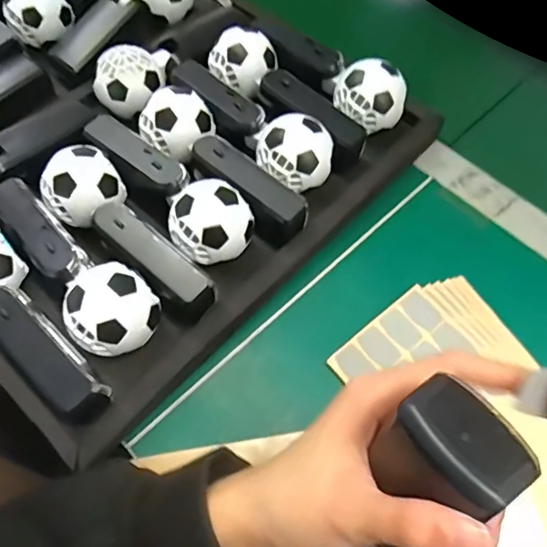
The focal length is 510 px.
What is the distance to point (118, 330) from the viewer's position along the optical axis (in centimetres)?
33.7

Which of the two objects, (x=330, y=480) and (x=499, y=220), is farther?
(x=499, y=220)

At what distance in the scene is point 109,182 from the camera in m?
0.399

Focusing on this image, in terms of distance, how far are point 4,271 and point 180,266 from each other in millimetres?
127

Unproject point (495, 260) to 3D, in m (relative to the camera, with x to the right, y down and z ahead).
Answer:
(0.191, -0.011, 0.438)

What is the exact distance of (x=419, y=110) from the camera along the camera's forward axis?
47.7 cm

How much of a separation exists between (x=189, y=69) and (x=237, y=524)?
39.4cm

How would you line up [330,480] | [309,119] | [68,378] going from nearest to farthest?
[330,480]
[68,378]
[309,119]

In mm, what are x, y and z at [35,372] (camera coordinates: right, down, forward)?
(-156, 65, 336)

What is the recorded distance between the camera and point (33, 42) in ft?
1.703

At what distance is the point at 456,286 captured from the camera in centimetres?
41.5

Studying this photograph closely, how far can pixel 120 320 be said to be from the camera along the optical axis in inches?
13.22

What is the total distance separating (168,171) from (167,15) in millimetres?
235

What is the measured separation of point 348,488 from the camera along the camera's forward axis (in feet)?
0.611

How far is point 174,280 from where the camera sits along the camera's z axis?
14.15 inches

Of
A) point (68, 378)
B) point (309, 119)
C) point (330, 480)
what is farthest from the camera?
point (309, 119)

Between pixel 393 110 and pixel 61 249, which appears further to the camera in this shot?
pixel 393 110

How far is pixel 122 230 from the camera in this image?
37.8cm

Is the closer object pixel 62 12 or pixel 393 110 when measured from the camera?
pixel 393 110

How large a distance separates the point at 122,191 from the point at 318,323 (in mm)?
190

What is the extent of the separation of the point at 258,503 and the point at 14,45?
49.6 cm

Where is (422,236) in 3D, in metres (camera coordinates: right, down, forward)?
(0.132, -0.033, 0.450)

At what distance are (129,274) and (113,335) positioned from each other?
0.043 m
